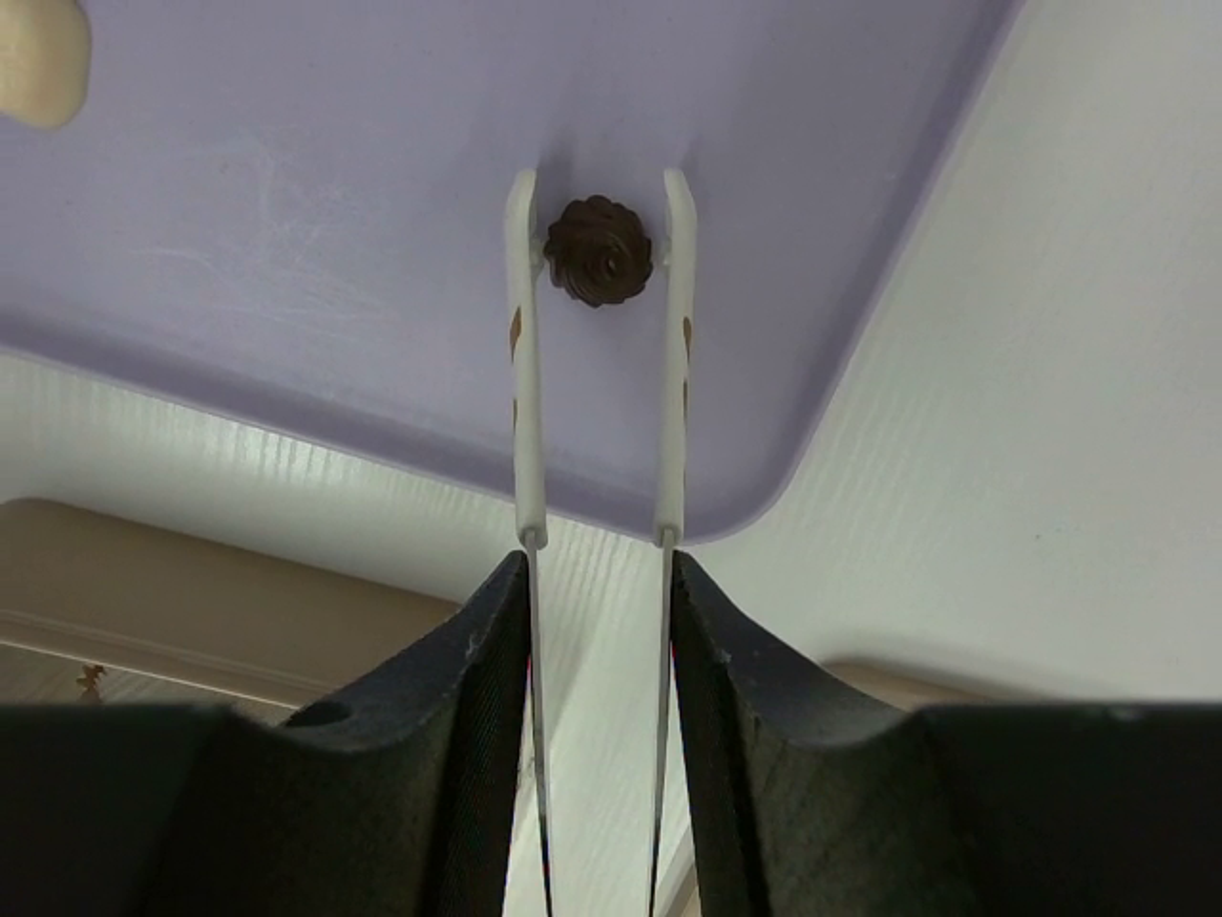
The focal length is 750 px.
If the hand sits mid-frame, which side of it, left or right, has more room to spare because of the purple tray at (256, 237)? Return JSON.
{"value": "right"}

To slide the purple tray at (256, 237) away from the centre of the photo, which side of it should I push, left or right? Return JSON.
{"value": "right"}

